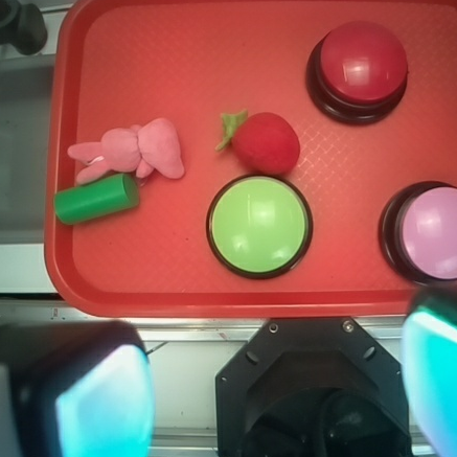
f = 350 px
Q1. Suppose the photo is turned upside down. Does the red button @ (363, 63) end up nearer the top than the pink button @ (443, 232)?
(A) no
(B) yes
A1. A

Q2. Should the camera swing right or left to bring the red button @ (363, 63) toward the centre of the view?
(A) left
(B) right
A2. B

Q3. Seen from the camera, in which direction would pushing the green button @ (258, 224) sideways first bring it nearer to the red button @ (363, 63): right or left?
(A) right
(B) left
A3. A

Q4. A tool is carried from the green button @ (258, 224) straight over to the pink button @ (443, 232). Does it head right or left in the picture?
(A) left
(B) right
A4. B

Q5. Which way should the camera turn, right or left, for the pink button @ (443, 232) to leave the frame before whatever is at the centre of the current view does?
(A) right
(B) left
A5. B

